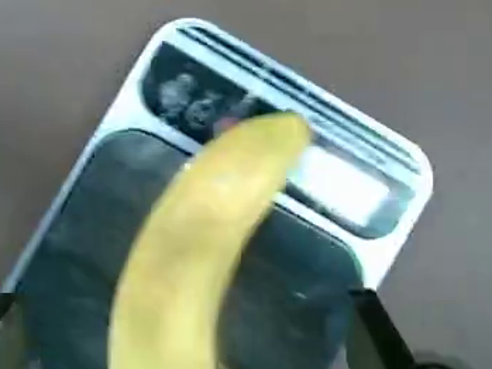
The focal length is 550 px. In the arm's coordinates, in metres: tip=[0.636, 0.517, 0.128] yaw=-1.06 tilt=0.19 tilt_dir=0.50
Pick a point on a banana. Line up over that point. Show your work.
Banana: pixel (191, 285)
Where the gripper would land: (199, 254)
Gap right in the image ~ -0.003 m
Gap up in the image ~ -0.012 m
Image right, in the arm's axes = (cos(yaw), sin(yaw)) = (cos(-1.06), sin(-1.06)) = (0.489, -0.872)
Image up, in the arm's axes = (-sin(yaw), cos(yaw)) = (0.872, 0.489)
Move = gap right * image right + gap up * image up = -0.003 * (0.489, -0.872) + (-0.012) * (0.872, 0.489) = (-0.012, -0.003) m
Goal = tip + move = (0.636, 0.517) + (-0.012, -0.003) = (0.624, 0.514) m
Distance to move = sqrt((-0.012)**2 + (-0.003)**2) = 0.012 m
Lined up to begin with (within 0.02 m)? 0.012 < 0.02, so yes
